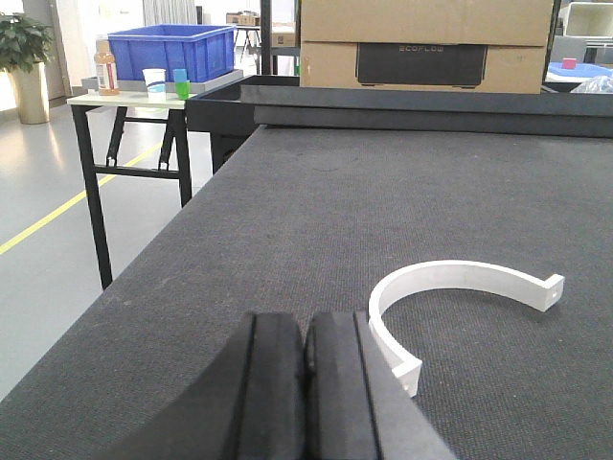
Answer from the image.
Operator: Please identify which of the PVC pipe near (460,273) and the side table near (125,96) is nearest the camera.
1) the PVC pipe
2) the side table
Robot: 1) the PVC pipe
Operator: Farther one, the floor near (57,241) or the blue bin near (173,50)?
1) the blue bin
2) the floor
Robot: 2) the floor
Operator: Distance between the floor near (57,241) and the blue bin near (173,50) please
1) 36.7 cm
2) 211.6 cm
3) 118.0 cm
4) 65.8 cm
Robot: 3) 118.0 cm
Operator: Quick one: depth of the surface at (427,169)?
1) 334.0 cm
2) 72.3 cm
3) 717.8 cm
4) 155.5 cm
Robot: 2) 72.3 cm
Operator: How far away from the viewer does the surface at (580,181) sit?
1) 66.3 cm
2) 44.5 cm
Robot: 1) 66.3 cm
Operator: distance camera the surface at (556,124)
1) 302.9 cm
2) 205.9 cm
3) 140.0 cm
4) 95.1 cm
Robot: 4) 95.1 cm
